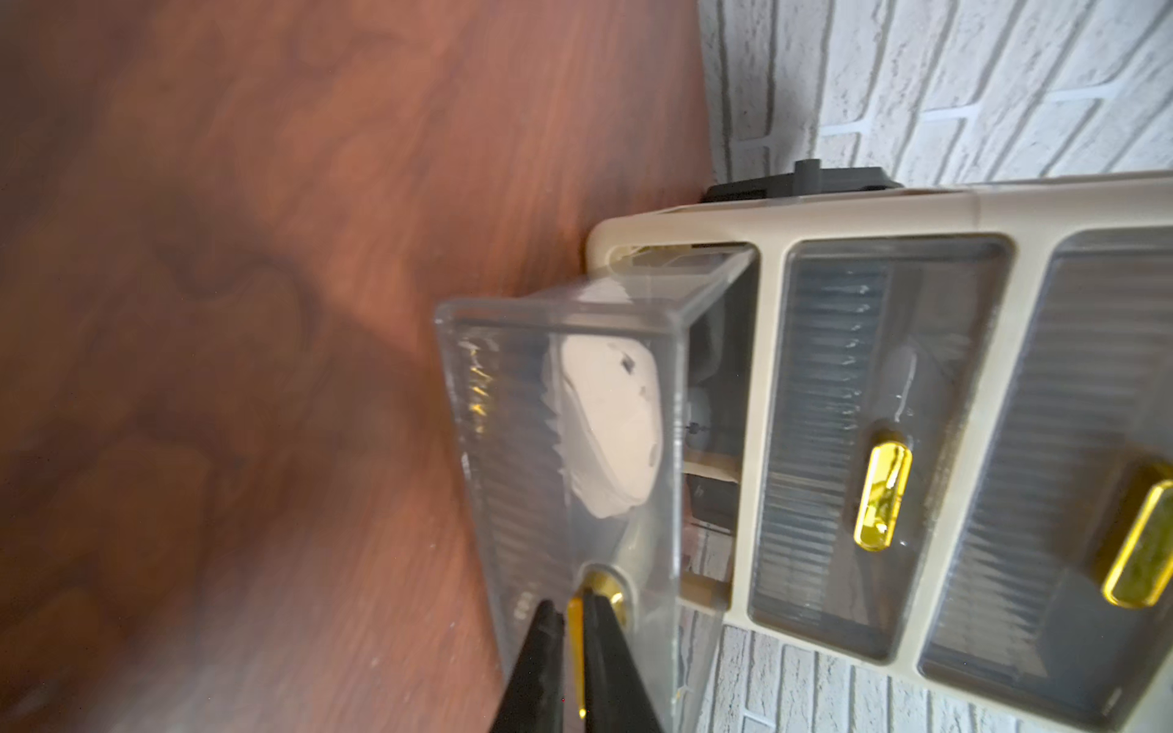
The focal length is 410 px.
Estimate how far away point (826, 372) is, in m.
0.17
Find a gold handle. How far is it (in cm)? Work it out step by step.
Pixel: (889, 464)
Endpoints: (869, 551), (895, 438)
Apparent size = √((895 − 869)² + (551 − 438)²) = 116 px
Actual size ≈ 5.0 cm
Depth = focal length × actual size / apparent size = 410 × 5.0 / 116 = 17.7 cm
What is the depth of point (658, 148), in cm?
28.9
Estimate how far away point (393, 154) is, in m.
0.10
